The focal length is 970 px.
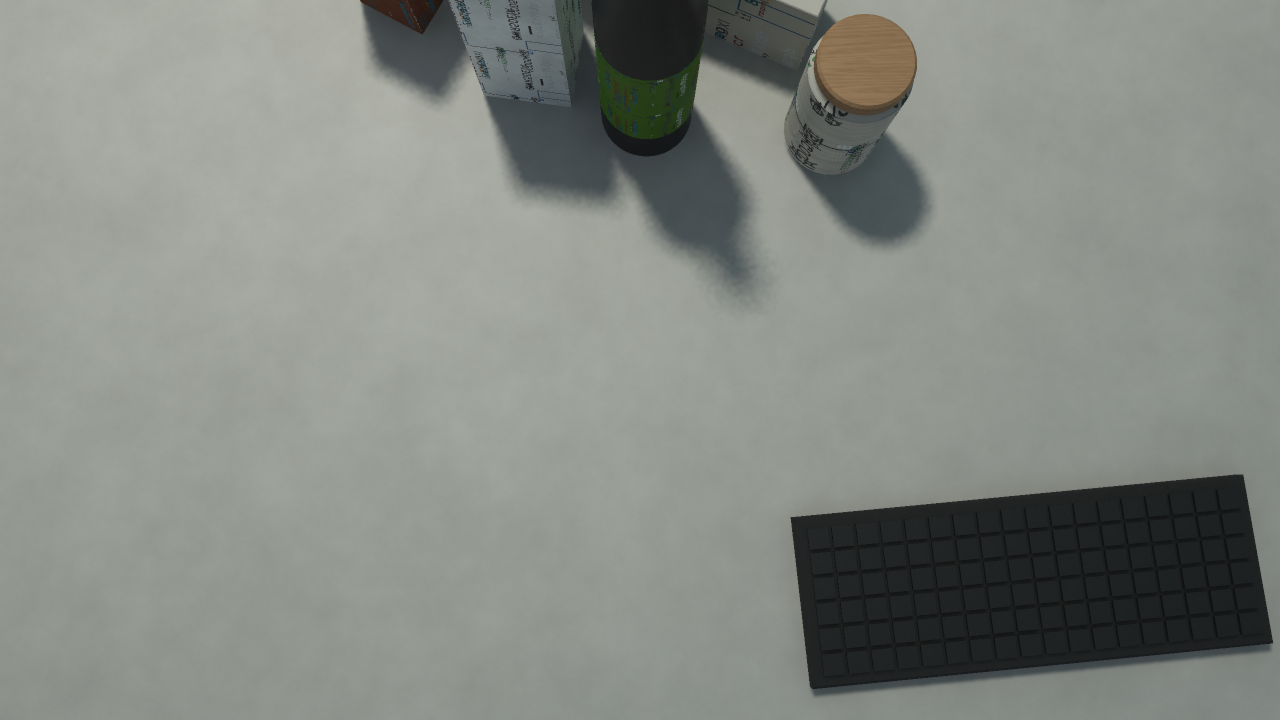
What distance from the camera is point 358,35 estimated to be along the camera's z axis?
0.822 meters

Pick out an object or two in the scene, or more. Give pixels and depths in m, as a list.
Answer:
- jar [849, 93]: 0.672 m

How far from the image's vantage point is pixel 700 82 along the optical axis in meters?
0.818

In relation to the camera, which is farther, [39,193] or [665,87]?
[39,193]

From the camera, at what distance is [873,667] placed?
737mm

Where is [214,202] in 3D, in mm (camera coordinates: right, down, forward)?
(-352, -130, 801)

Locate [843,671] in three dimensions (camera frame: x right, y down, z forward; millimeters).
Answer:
(155, 237, 737)

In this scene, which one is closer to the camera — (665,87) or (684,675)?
(665,87)

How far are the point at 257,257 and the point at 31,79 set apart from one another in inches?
9.85

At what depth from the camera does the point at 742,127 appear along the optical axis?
81.3cm

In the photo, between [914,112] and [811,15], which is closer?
[811,15]

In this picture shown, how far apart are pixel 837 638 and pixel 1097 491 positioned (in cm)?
23.6

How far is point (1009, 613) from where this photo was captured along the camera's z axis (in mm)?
743

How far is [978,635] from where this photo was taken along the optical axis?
2.440 ft

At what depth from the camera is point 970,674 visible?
0.753 m

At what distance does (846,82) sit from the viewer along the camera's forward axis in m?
0.673

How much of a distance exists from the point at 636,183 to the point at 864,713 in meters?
0.459

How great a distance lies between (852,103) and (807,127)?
0.070 m
